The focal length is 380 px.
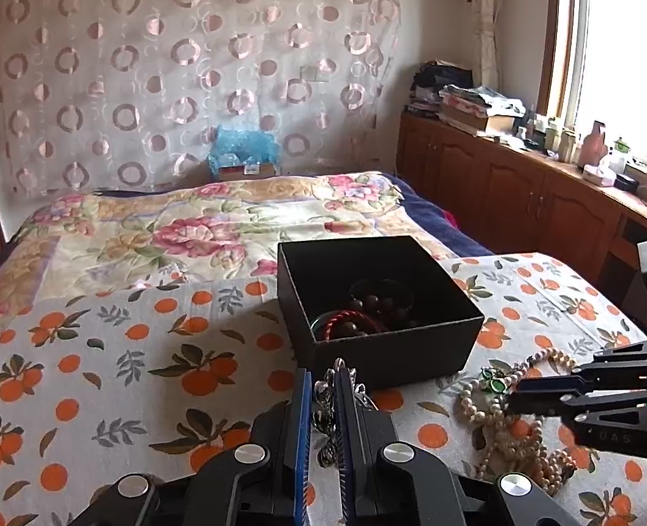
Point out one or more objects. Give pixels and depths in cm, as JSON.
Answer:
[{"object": "black box", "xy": [379, 311], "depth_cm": 30.9}, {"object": "floral quilt", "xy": [201, 231], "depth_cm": 109.8}]

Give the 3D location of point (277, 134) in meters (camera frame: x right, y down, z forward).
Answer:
(-0.261, -0.732, 2.052)

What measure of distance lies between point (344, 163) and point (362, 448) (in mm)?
2258

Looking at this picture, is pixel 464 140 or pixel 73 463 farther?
pixel 464 140

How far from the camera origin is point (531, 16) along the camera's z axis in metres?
1.530

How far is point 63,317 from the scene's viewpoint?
0.293m

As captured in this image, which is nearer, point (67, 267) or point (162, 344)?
point (162, 344)

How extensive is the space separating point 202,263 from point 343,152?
150.0 centimetres

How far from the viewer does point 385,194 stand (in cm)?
143.3

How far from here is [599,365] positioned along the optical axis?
0.218 meters

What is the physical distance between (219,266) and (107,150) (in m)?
1.356

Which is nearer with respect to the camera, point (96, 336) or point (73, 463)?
point (73, 463)

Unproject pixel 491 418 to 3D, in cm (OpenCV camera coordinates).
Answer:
(12.2, 11.0, 23.5)

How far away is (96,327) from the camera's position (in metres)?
0.288

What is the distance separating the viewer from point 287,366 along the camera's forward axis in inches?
10.81

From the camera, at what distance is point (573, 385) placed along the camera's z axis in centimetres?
20.8

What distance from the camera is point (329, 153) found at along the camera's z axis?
217.6 centimetres

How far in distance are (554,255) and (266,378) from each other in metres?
1.468
